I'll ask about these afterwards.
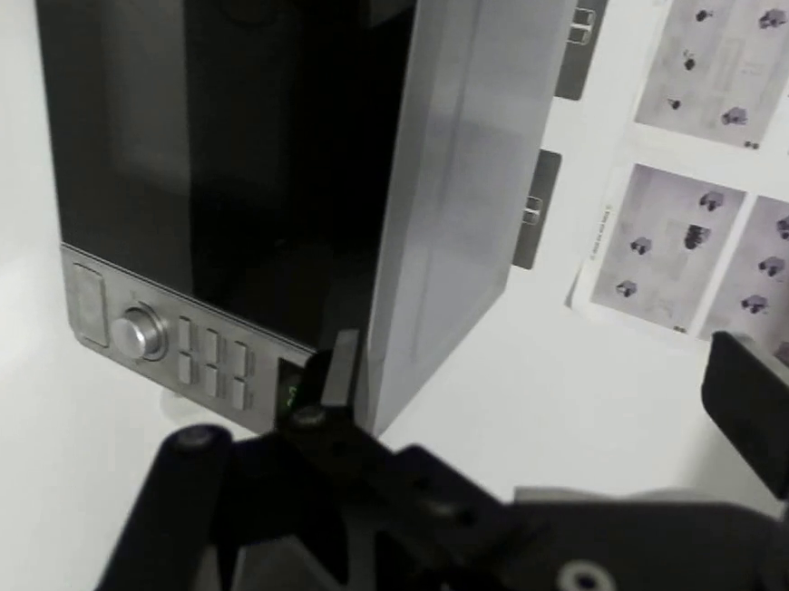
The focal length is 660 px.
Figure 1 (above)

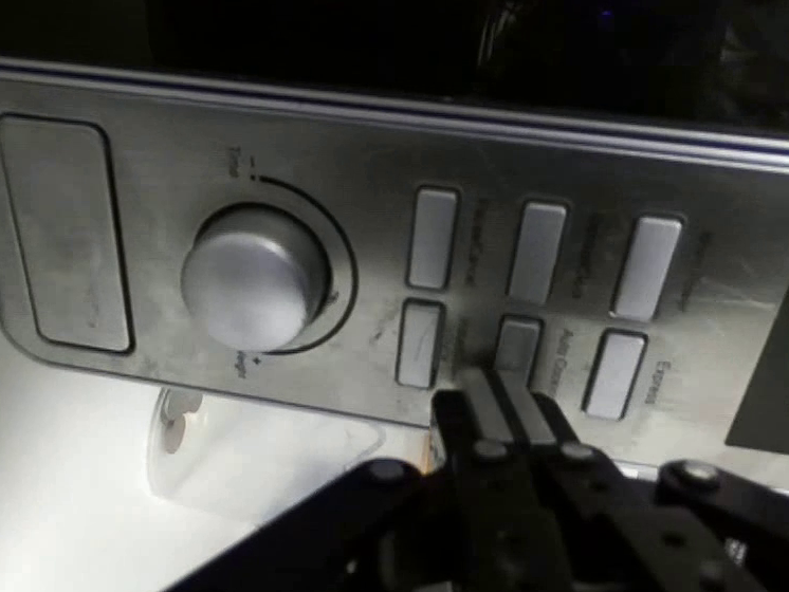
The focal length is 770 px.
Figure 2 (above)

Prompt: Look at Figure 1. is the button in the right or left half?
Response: left

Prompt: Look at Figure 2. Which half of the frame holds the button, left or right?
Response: right

